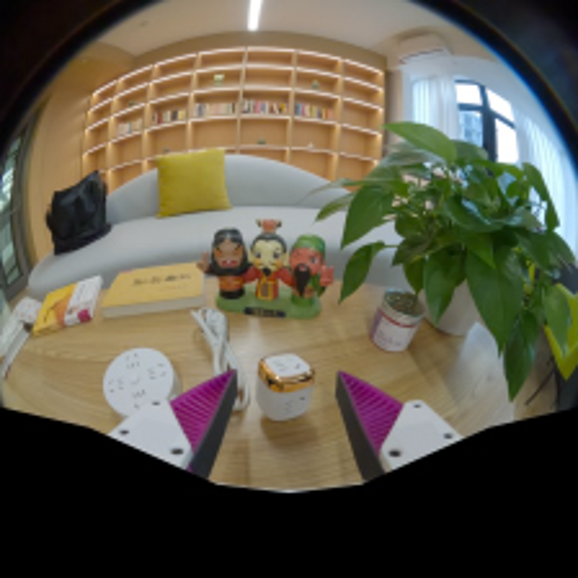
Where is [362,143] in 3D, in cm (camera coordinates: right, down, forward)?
(93.9, -185.9, 234.5)

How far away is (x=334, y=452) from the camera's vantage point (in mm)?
177

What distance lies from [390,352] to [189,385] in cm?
27.8

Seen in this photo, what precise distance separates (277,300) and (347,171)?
2.716m

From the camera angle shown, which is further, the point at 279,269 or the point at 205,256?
the point at 279,269

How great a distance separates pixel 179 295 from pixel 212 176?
937 millimetres

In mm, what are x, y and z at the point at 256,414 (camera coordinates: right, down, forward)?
(-35, 135, 214)

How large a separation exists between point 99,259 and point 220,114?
2223mm

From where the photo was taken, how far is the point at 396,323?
273 mm

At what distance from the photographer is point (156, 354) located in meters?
0.230

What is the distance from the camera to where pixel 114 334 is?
0.905 feet

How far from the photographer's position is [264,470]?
158mm

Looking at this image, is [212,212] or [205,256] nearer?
[205,256]

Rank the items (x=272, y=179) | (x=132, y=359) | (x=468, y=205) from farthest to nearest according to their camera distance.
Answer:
1. (x=272, y=179)
2. (x=132, y=359)
3. (x=468, y=205)

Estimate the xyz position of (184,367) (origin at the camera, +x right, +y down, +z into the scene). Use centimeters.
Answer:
(-13.4, 10.1, 25.3)

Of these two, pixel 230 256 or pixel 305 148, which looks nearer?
pixel 230 256

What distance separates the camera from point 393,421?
86 mm

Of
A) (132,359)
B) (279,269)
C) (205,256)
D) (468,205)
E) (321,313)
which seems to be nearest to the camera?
(468,205)

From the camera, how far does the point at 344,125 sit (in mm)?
2046

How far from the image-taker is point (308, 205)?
123.0cm

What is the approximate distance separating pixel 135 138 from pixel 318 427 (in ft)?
10.371

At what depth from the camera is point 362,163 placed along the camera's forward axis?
249.8 cm

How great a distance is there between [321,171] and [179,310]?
105.14 inches
